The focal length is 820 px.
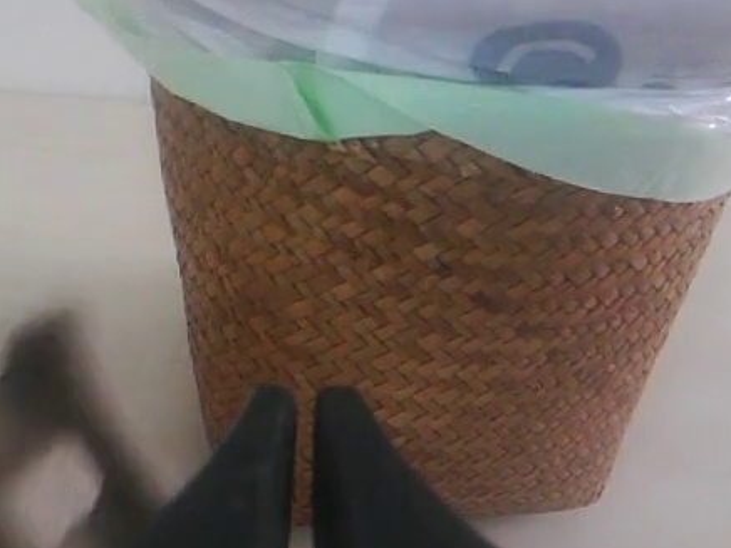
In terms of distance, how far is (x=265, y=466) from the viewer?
0.09 metres

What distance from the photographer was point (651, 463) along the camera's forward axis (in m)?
0.32

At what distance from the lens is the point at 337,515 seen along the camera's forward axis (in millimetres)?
86

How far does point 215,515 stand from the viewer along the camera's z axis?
0.08 m

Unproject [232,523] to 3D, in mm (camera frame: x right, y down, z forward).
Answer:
(-12, 23, 77)

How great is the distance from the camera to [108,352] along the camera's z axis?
0.34 metres

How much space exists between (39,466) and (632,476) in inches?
8.47

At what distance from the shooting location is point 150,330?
355mm

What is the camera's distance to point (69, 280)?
14.85 inches

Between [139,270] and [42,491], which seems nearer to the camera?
[42,491]

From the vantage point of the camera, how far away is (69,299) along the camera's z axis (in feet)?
1.20

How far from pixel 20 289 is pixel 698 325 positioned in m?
0.32

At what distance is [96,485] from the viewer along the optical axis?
0.924 ft

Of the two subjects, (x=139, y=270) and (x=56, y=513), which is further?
(x=139, y=270)

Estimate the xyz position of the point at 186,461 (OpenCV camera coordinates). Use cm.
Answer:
(-6.4, 6.7, 29.6)

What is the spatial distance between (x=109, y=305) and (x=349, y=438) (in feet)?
0.95

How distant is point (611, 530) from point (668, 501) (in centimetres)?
2.9

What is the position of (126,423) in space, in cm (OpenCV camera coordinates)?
(-9.0, 5.6, 30.7)

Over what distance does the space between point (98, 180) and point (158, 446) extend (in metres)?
0.21

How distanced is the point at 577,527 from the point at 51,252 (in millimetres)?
266
